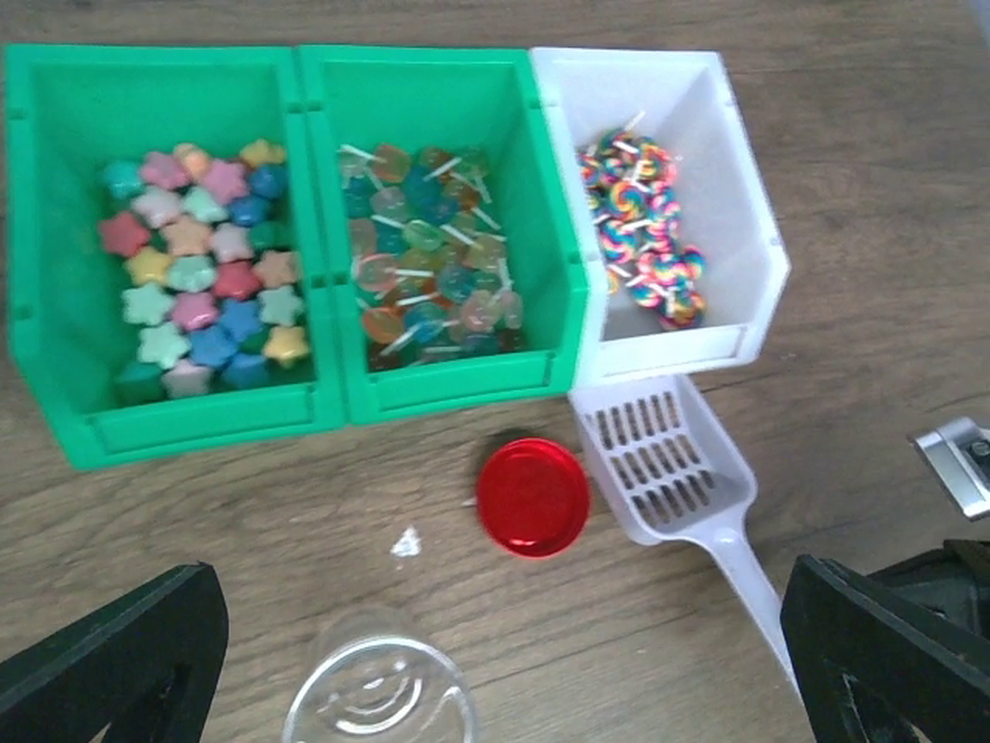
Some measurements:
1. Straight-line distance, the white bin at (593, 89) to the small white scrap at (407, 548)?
28.3 centimeters
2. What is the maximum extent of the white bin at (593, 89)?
18.7 centimeters
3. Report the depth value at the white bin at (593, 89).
35.6 centimeters
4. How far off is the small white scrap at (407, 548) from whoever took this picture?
32.2 centimeters
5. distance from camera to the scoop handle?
33.8 centimeters
